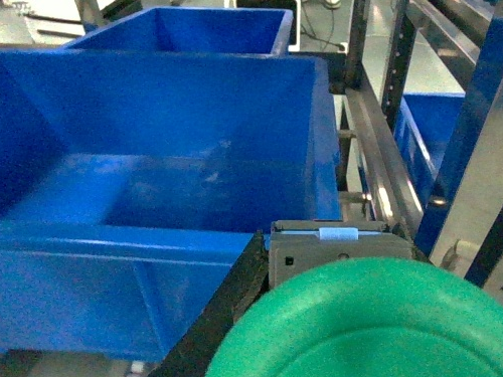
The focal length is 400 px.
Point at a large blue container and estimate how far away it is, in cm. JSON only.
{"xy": [179, 29], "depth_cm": 102.2}
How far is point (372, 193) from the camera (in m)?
0.638
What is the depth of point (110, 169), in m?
0.610
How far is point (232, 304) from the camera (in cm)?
7.3
